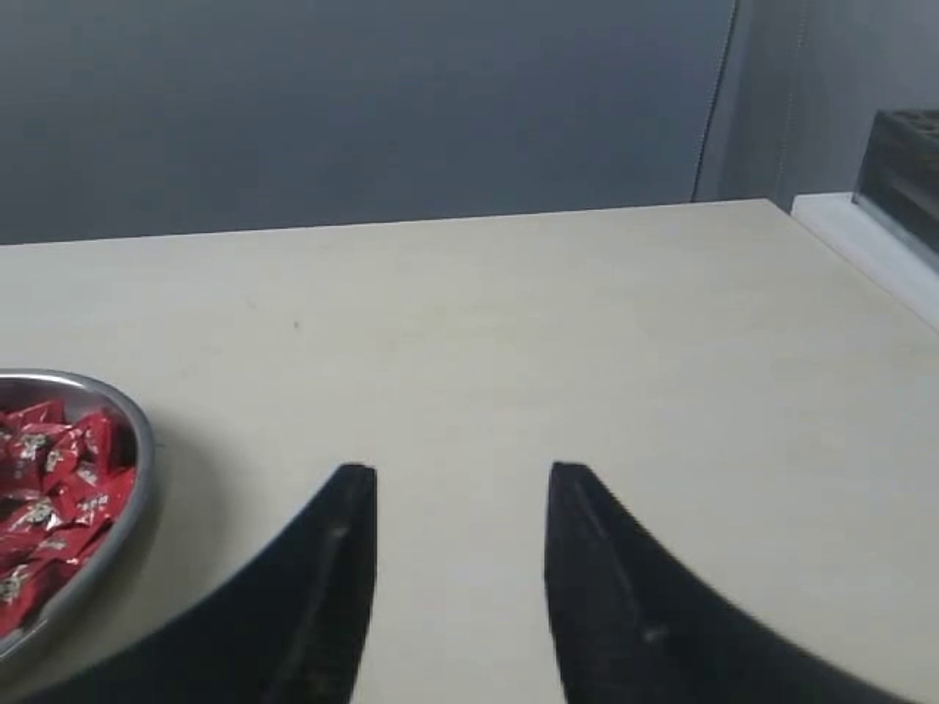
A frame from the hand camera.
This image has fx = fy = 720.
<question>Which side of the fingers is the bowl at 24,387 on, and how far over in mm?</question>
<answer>left 251 mm</answer>
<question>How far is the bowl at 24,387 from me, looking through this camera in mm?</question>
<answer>421 mm</answer>
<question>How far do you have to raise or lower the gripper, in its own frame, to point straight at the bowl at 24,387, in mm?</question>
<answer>down 111 mm</answer>
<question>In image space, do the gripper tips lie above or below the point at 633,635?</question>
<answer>above</answer>
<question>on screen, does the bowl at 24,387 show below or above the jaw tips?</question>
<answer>above</answer>
